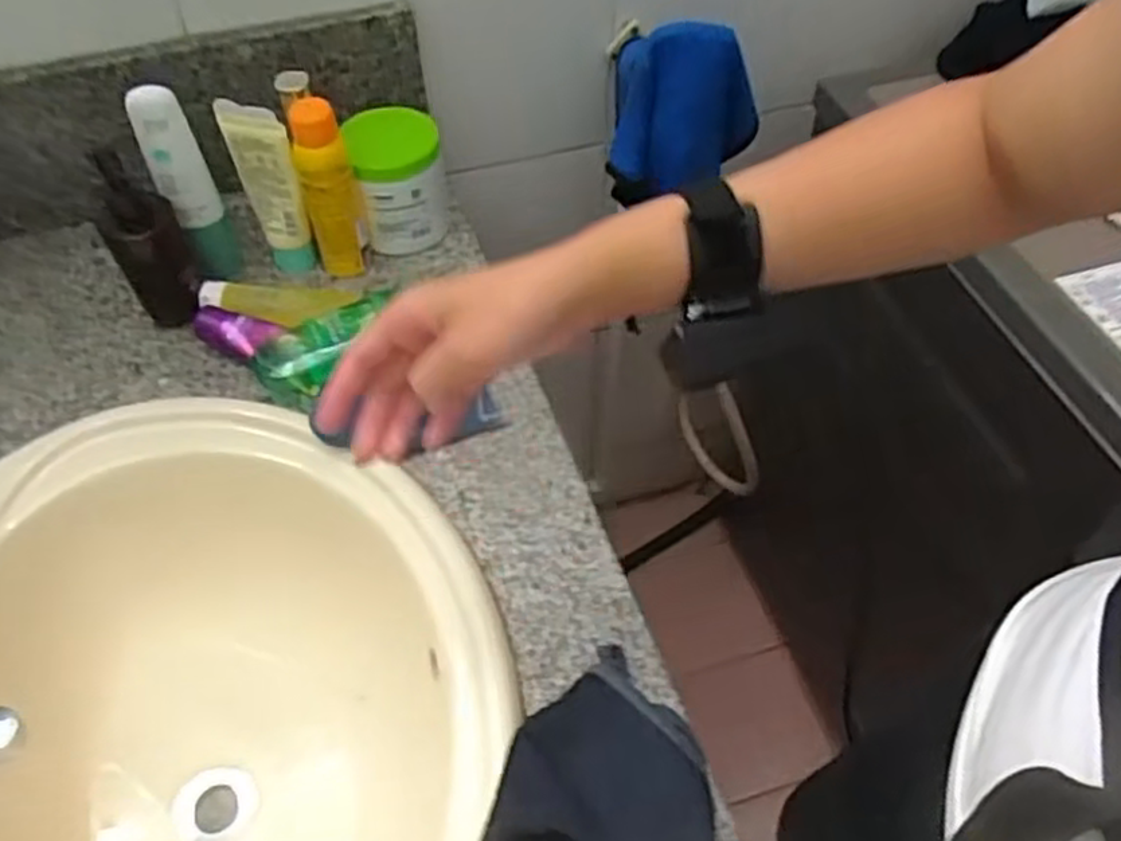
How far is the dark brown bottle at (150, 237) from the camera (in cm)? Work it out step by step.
Edges: (93, 149), (192, 320)
Real size ≈ 16.0 cm
Size in the image = √((192 - 93)² + (320 - 149)²) = 198 px
Focal length ≈ 920 px
Distance = focal length × real size / size in the image = 920 × 16.0 / 198 = 74.3 cm
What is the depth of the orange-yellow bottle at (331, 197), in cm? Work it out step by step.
Edges: (305, 96), (351, 277)
Real size ≈ 15.9 cm
Size in the image = √((351 - 305)² + (277 - 96)²) = 187 px
Distance = focal length × real size / size in the image = 920 × 15.9 / 187 = 78.2 cm
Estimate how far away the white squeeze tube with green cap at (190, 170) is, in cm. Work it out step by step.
Edges: (143, 84), (224, 280)
Real size ≈ 17.8 cm
Size in the image = √((224 - 143)² + (280 - 84)²) = 212 px
Distance = focal length × real size / size in the image = 920 × 17.8 / 212 = 77.2 cm
